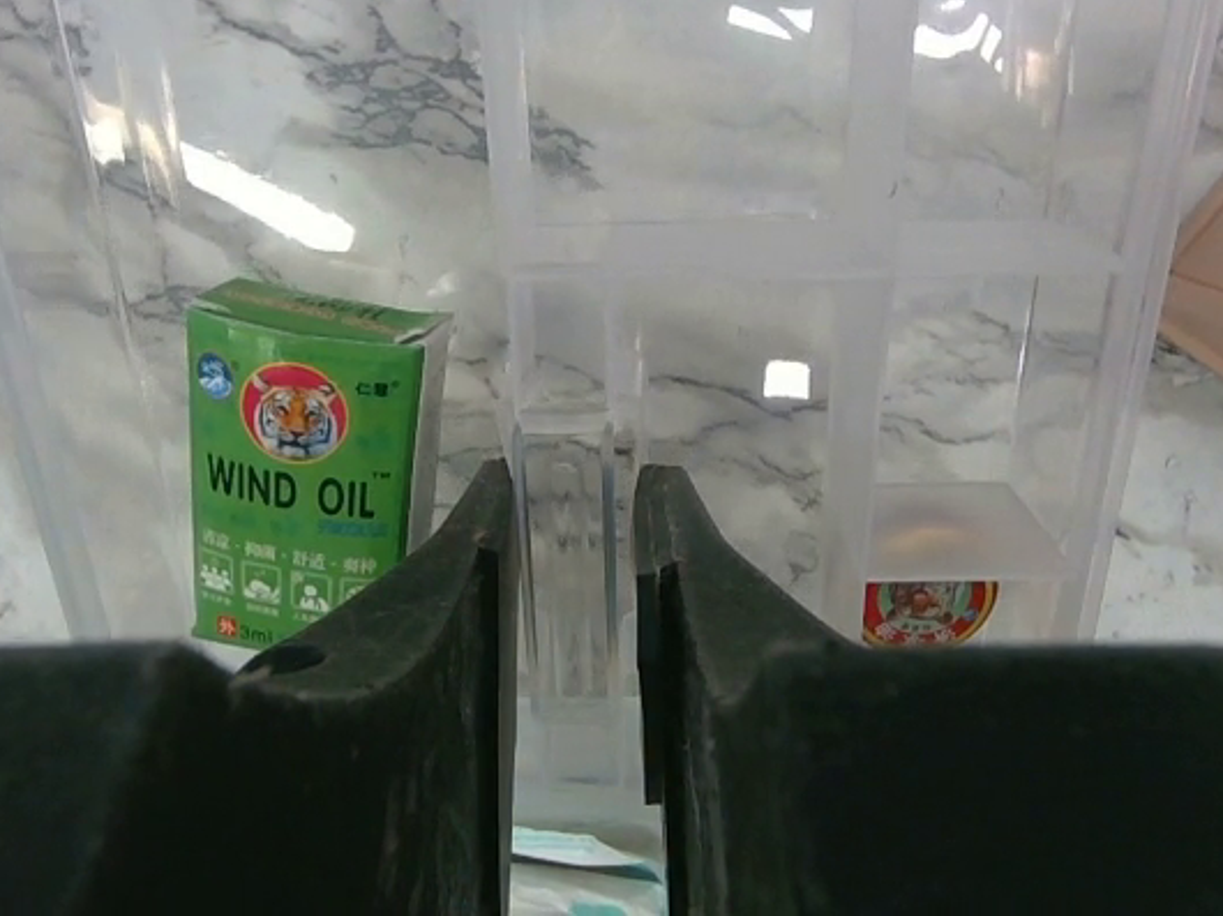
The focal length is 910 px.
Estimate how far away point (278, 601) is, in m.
0.135
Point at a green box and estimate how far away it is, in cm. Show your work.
Pixel: (317, 391)
Opposite edges: (192, 458), (431, 481)
Span in pixels = sqrt((431 - 192)^2 + (481 - 458)^2) = 240 px
Physical span: about 3.4 cm
Distance from the camera = focal length * physical span / span in pixels = 910 * 3.4 / 240 = 12.9 cm
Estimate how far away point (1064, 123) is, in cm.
19.3
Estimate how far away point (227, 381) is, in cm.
12.6
